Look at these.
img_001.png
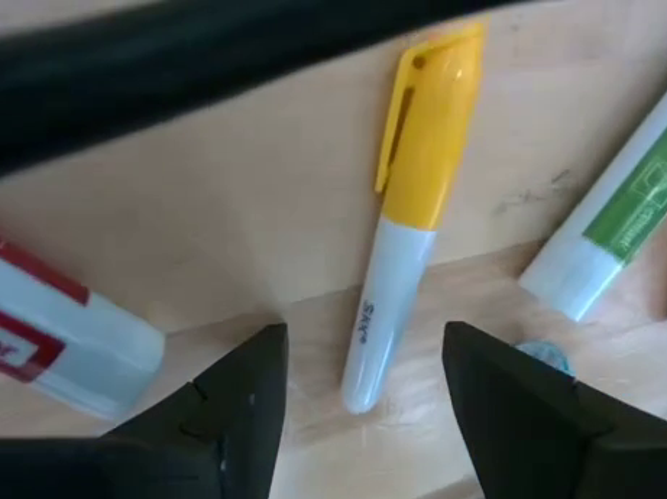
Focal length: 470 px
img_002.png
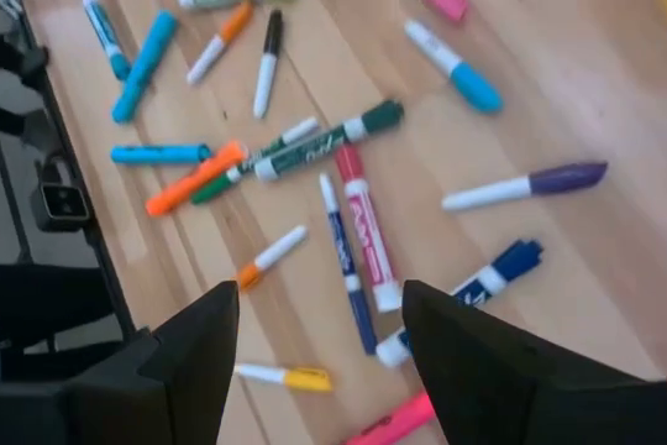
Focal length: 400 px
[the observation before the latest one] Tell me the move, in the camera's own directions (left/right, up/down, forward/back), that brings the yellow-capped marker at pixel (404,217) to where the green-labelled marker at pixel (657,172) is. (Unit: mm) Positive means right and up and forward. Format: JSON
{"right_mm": 59, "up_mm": 11, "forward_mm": 10}
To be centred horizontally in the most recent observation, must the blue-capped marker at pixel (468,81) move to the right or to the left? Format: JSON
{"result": "left"}
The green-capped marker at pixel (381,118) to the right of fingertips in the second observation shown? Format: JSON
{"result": true}
